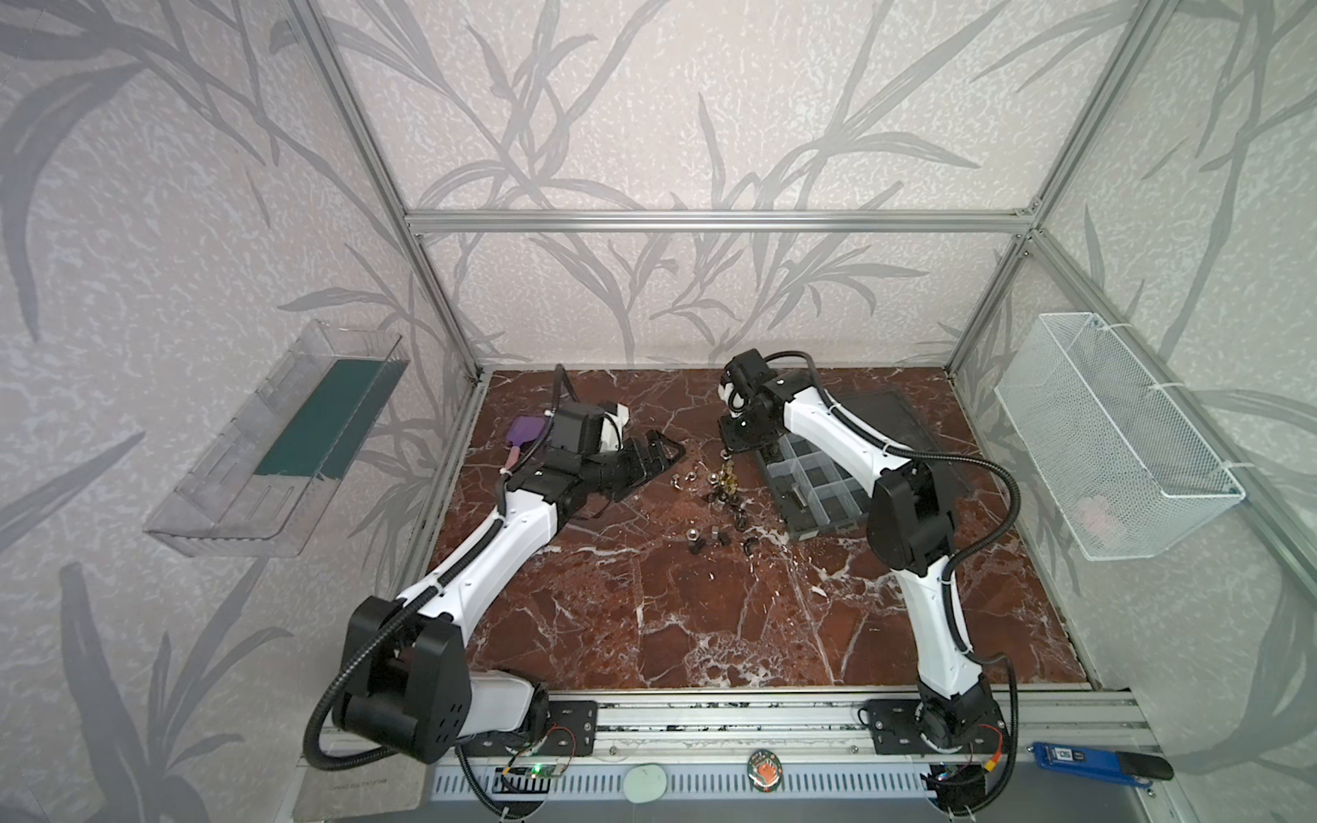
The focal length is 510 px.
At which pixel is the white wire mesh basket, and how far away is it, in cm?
(1124, 488), 77.6 cm
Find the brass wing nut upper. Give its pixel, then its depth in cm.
(730, 482), 102.4 cm
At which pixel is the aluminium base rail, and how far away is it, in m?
(601, 746), 0.744 m
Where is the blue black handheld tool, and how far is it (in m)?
(1126, 768), 0.743 m
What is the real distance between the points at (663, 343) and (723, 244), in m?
0.29
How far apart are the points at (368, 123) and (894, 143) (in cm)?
89.2
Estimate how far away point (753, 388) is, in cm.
78.5
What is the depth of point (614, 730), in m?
0.76
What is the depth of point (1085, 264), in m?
0.88
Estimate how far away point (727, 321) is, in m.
1.19
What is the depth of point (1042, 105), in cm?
83.5
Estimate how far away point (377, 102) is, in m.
0.82
